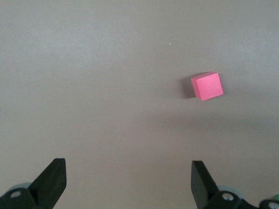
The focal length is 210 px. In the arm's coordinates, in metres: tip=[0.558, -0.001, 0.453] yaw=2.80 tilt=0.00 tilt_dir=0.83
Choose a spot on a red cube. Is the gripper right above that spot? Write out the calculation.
Red cube: at (206, 86)
Spot straight below the gripper: (139, 98)
Offset right in the image ≈ 0.176 m
Offset up in the image ≈ 0.036 m
Image right, in the arm's axes = (cos(yaw), sin(yaw)) = (cos(2.80), sin(2.80)) = (-0.942, 0.335)
Image up, in the arm's axes = (-sin(yaw), cos(yaw)) = (-0.335, -0.942)
Move = offset right · image right + offset up · image up = 0.176 · (-0.942, 0.335) + 0.036 · (-0.335, -0.942) = (-0.178, 0.025) m
Target = tip + move = (0.558, -0.001) + (-0.178, 0.025) = (0.380, 0.024) m
Length of the move = √((-0.178)² + 0.025²) = 0.180 m
Lined up (within 0.02 m)? 0.180 ≥ 0.02, so no
